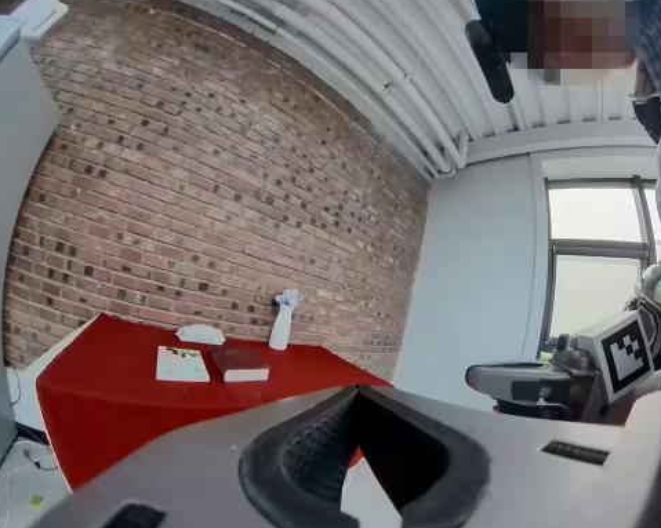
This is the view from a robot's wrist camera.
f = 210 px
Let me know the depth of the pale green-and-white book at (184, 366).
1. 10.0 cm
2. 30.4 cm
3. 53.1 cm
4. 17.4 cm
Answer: 3
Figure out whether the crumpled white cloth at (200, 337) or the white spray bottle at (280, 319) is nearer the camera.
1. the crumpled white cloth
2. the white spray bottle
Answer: 1
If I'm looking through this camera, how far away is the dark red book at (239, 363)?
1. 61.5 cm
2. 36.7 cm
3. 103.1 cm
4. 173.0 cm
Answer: 1
